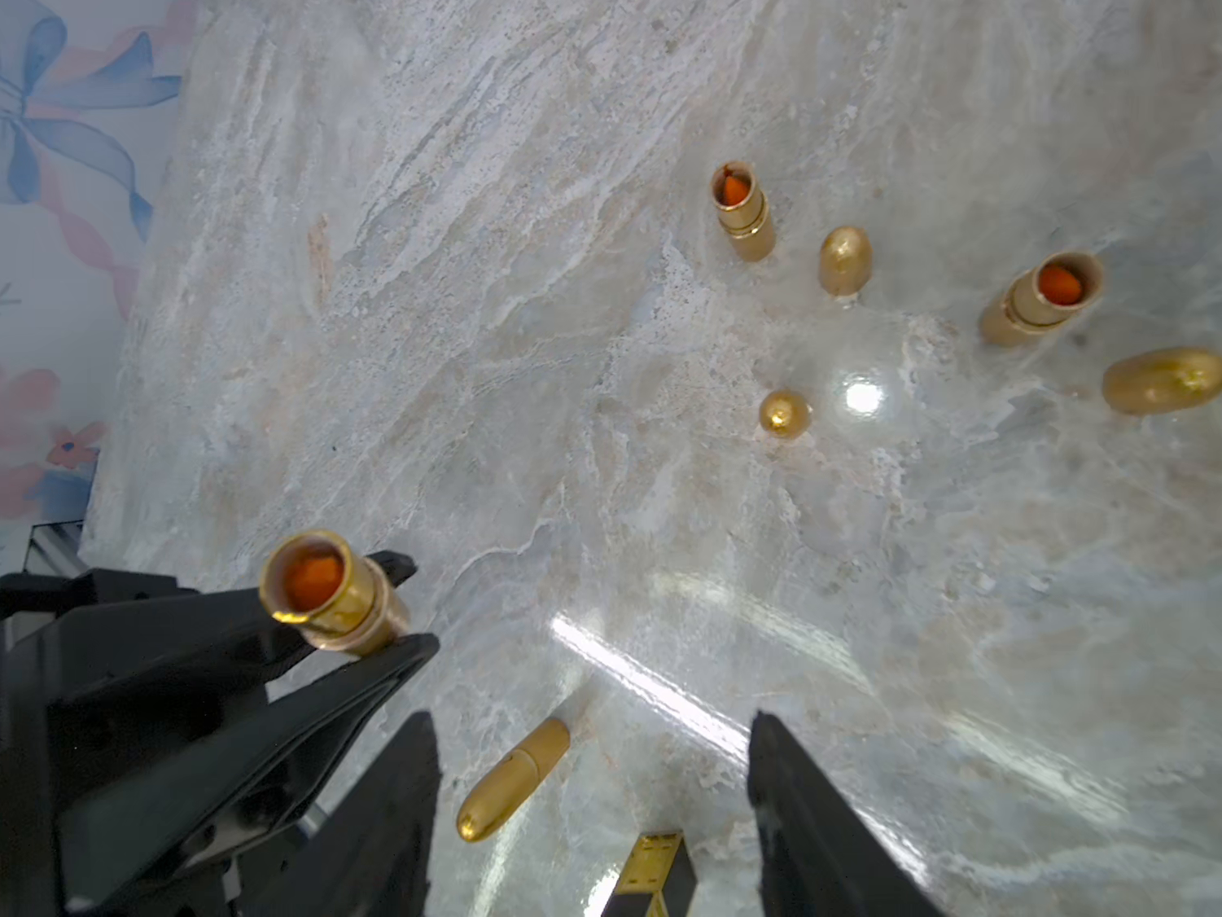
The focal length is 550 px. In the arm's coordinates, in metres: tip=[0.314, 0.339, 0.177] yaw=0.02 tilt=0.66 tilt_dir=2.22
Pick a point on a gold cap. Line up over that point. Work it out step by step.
Gold cap: pixel (513, 780)
Where the gripper would land: (755, 572)
Gap right in the image ≈ -0.095 m
Gap up in the image ≈ -0.083 m
Image right, in the arm's axes = (cos(yaw), sin(yaw)) = (cos(0.02), sin(0.02)) = (1.000, 0.020)
Image up, in the arm's axes = (-sin(yaw), cos(yaw)) = (-0.020, 1.000)
Move = gap right * image right + gap up * image up = -0.095 * (1.000, 0.020) + (-0.083) * (-0.020, 1.000) = (-0.093, -0.085) m
Target = tip + move = (0.314, 0.339) + (-0.093, -0.085) = (0.221, 0.254) m
Length of the move = sqrt((-0.093)^2 + (-0.085)^2) = 0.126 m
Lined up to begin with (within 0.02 m)? 0.126 >= 0.02, so no
